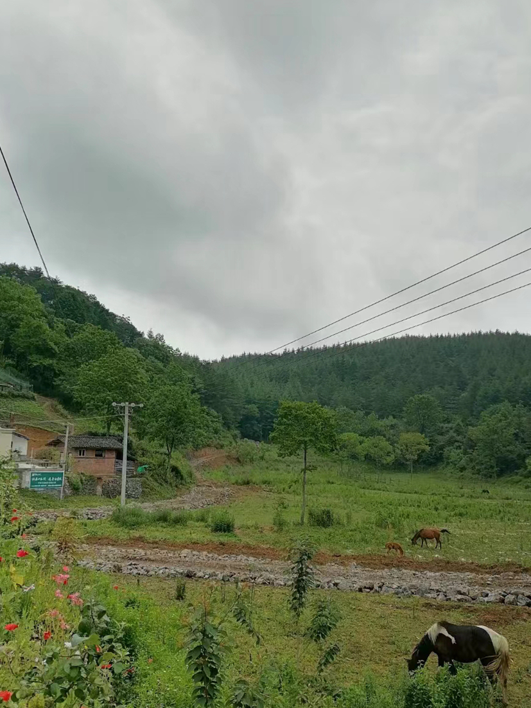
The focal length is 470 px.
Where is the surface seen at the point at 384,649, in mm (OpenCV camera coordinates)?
(2129, 5285, 8079)

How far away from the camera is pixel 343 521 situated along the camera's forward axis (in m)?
23.2

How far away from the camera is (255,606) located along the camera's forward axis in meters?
10.0

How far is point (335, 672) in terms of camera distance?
699cm

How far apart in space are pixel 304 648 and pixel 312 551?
5.79ft

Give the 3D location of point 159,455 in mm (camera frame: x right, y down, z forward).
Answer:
(-9739, 9532, 43473)

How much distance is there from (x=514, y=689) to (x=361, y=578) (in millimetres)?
6783

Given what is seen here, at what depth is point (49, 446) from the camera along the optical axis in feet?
116

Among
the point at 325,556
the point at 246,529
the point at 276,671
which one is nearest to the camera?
the point at 276,671

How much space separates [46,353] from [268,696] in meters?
59.7

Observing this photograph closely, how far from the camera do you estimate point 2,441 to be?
2825cm

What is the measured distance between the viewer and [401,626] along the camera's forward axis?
30.8 feet

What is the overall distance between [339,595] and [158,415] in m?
30.9

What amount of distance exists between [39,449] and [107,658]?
3727 centimetres

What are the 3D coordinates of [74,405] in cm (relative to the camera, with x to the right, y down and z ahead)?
(-2217, 620, 5536)

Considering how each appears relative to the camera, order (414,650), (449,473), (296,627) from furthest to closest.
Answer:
(449,473) > (296,627) > (414,650)

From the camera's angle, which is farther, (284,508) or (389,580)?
(284,508)

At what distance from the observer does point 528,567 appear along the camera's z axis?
48.8 feet

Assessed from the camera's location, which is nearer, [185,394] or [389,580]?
[389,580]

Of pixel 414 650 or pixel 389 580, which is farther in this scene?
pixel 389 580

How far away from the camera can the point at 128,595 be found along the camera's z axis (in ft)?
26.7

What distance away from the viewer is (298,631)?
865 cm

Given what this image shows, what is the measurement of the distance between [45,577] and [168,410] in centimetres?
3287
